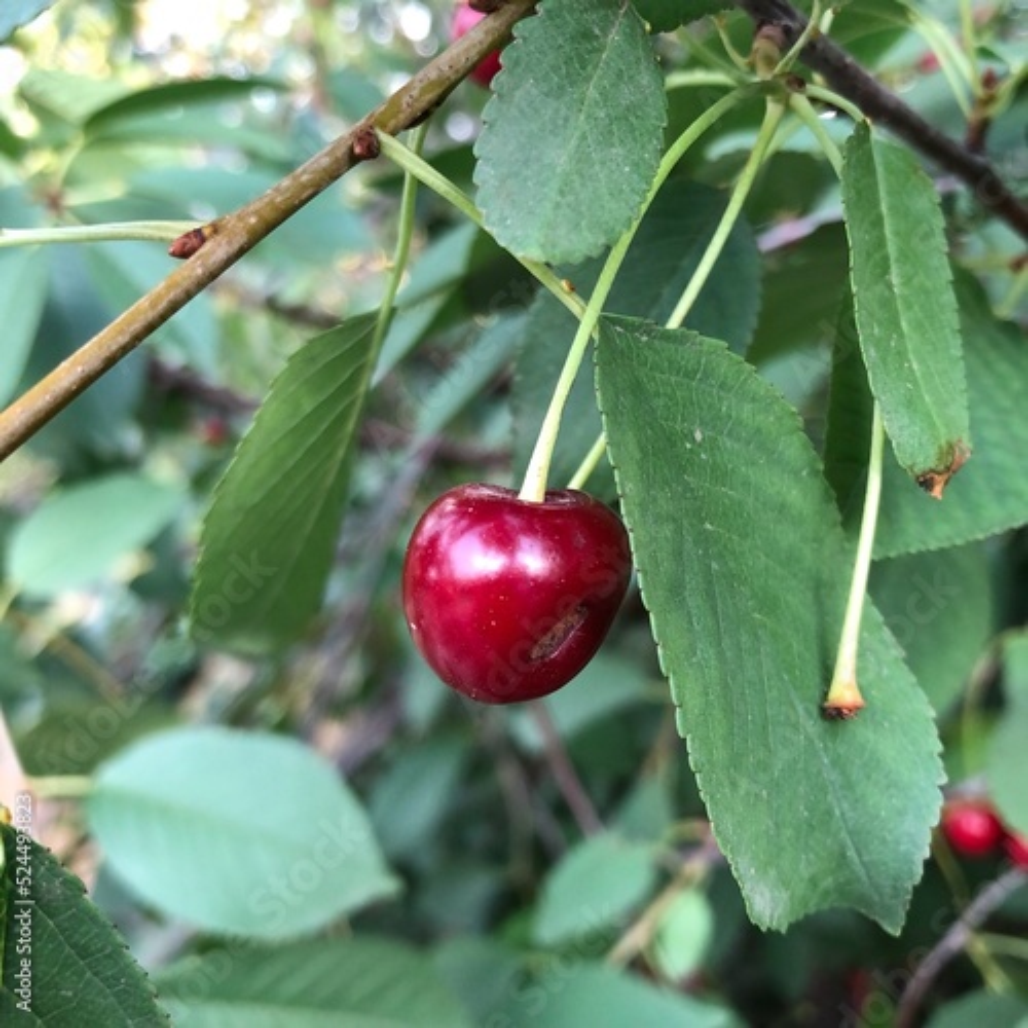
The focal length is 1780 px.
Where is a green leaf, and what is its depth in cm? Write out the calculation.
Location: (763, 634)
Edge pixels: (652, 329), (891, 930)
Size in pixels = √((891 - 652)² + (930 - 329)²) = 647 px
Actual size ≈ 5.7 cm
Depth = focal length · actual size / size in pixels = 1780 · 5.7 / 647 = 15.7 cm
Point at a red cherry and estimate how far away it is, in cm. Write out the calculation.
Location: (512, 589)
Edge pixels: (414, 640), (623, 529)
Size in pixels = √((623 - 414)² + (640 - 529)²) = 237 px
Actual size ≈ 2.1 cm
Depth = focal length · actual size / size in pixels = 1780 · 2.1 / 237 = 15.8 cm
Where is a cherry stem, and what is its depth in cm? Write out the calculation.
Location: (848, 642)
Edge pixels: (839, 716), (876, 404)
Size in pixels = √((876 - 839)² + (716 - 404)²) = 314 px
Actual size ≈ 2.8 cm
Depth = focal length · actual size / size in pixels = 1780 · 2.8 / 314 = 15.9 cm
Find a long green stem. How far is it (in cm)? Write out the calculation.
Location: (613, 270)
Edge pixels: (523, 492), (737, 89)
Size in pixels = √((737 - 523)² + (492 - 89)²) = 456 px
Actual size ≈ 4.3 cm
Depth = focal length · actual size / size in pixels = 1780 · 4.3 / 456 = 16.8 cm
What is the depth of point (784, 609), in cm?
15.9
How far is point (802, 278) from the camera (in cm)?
23.6
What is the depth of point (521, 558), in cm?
15.7
